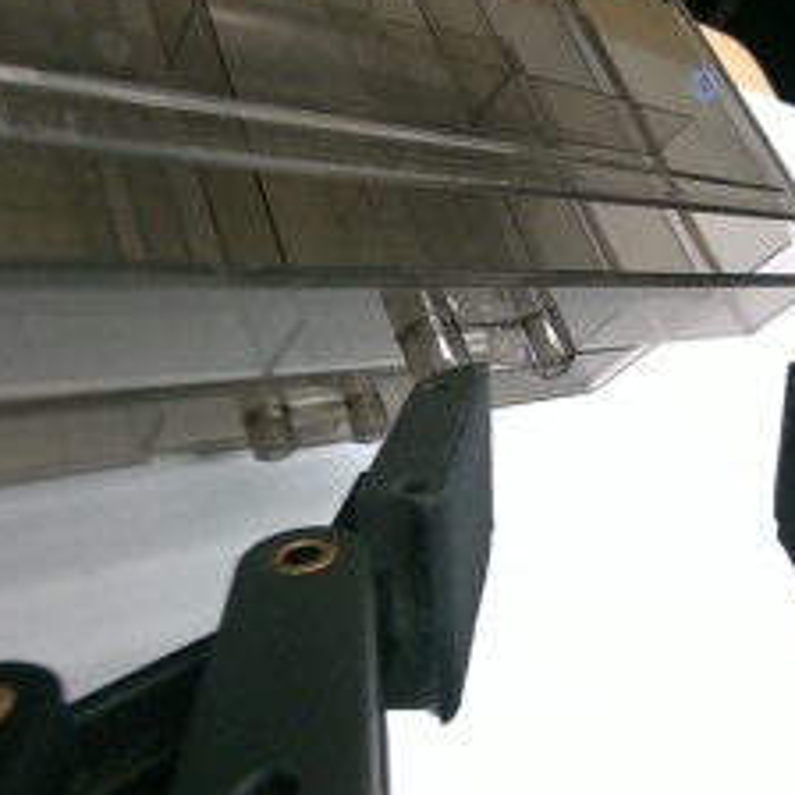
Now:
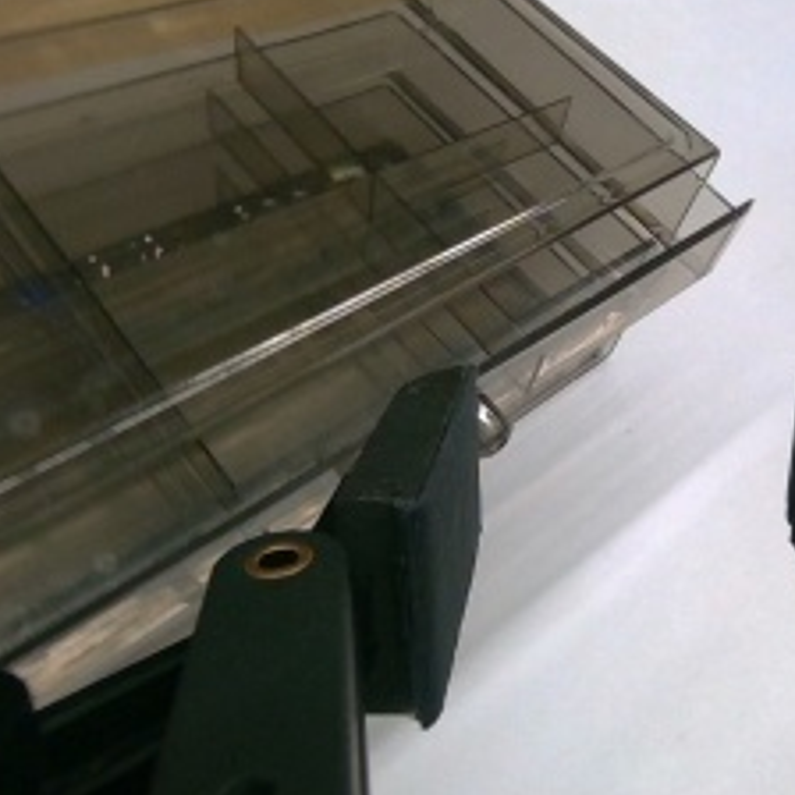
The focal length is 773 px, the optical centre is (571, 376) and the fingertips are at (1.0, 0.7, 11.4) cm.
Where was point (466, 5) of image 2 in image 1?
[621, 9]
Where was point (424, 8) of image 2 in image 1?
out of view
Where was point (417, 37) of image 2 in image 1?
[549, 11]
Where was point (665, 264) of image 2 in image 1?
[710, 288]
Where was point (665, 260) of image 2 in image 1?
[712, 284]
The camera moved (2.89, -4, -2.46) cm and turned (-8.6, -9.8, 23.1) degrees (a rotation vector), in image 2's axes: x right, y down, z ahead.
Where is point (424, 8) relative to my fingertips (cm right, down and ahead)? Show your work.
Same point in image 1: out of view, so can't triangulate
Depth by eye ≈ 26.0 cm
Right of the camera = (x - centre x) * depth / focal length = (424 - 571) * 26.0 / 773 = -4.9 cm
Down from the camera = (y - centre y) * depth / focal length = (8 - 376) * 26.0 / 773 = -12.4 cm
Offset = (right, down, depth) - fingertips = (-4.9, -12.4, 26.0) - (1.0, 0.7, 11.4) = (-5.9, -13.1, 14.6) cm
Would closing now pinch that exact spot? no
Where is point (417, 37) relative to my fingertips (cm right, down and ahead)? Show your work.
Same point in image 1: (549, 11)
Lens distortion: small
Without the rotation = (549, 11) rotated by (8.6, 9.8, -23.1) degrees = (504, -122)
Disparity in y = -122 - 37 = -159 px
Pixels from centre = -122 - 376 = -498 px
Depth = (focal length * move down - pixels from centre * move ahead) / disparity = (773 * (-4) - (-498) * (-2.46)) / (-159) = (-3092 - 1225.08) / (-159) = -4317.08 / (-159) = 27.2 cm
Right of the camera = (x - centre x) * depth / focal length = (417 - 571) * 27.2 / 773 = -5.4 cm
Down from the camera = (y - centre y) * depth / focal length = (37 - 376) * 27.2 / 773 = -11.9 cm
Offset = (right, down, depth) - fingertips = (-5.4, -11.9, 27.2) - (1.0, 0.7, 11.4) = (-6.4, -12.6, 15.8) cm
Would closing now pinch that exact spot? no
